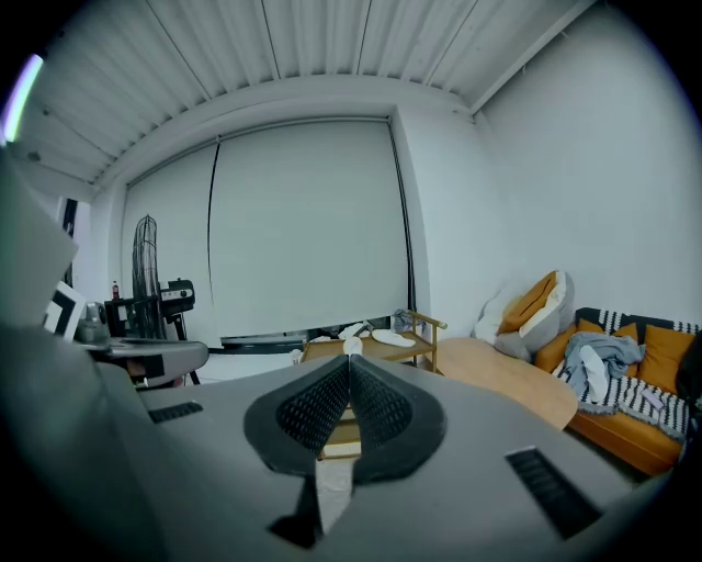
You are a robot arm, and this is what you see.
- I need to know: is the spot at pixel 466,235 over 2300 millimetres from the camera? True or false?
- false
- By how much does the camera's distance to the spot at pixel 460,171 exceed its distance to the spot at pixel 496,364 (mm)?
- 444 millimetres
- I want to know how far the spot at pixel 431,209 is from the spot at pixel 483,226. Use mm.
- 576 millimetres
